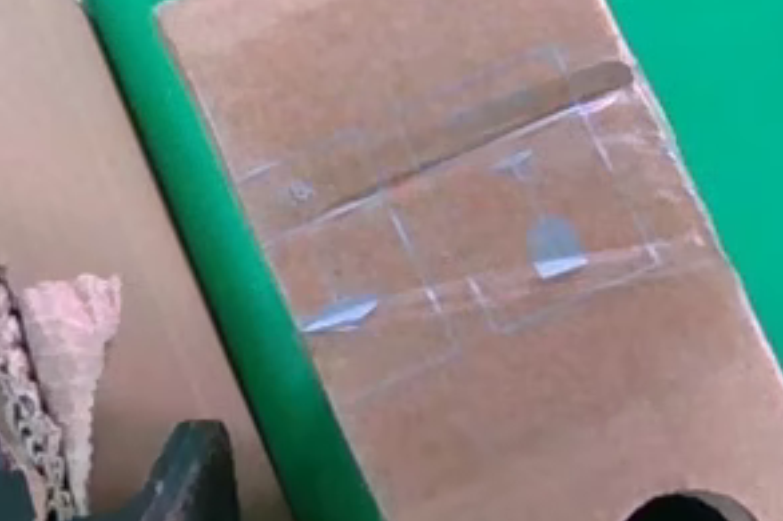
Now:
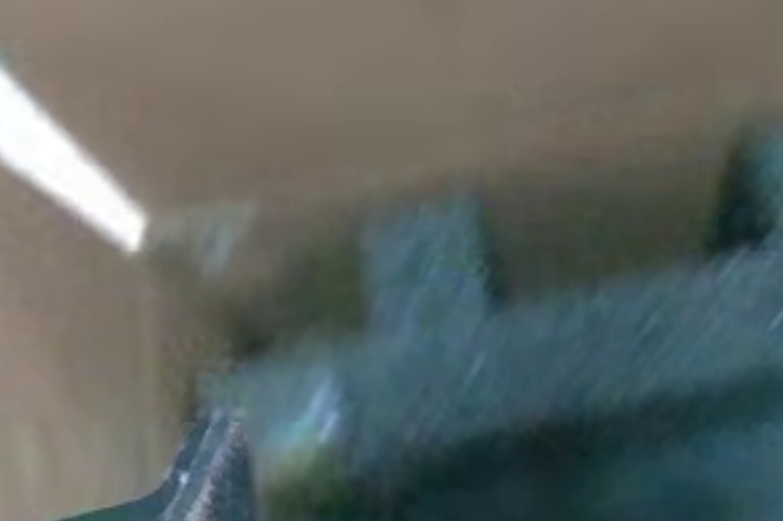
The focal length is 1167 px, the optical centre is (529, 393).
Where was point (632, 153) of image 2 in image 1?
out of view
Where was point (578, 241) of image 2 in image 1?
out of view
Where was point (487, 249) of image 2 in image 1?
out of view
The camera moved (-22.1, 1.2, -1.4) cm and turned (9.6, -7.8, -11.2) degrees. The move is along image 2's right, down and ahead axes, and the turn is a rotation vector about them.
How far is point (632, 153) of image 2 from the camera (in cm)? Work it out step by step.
Match in image 1: out of view, so can't triangulate
Estimated depth ~ 38.6 cm
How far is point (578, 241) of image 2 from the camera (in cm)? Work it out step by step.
Match in image 1: out of view, so can't triangulate
Estimated depth ~ 43.2 cm
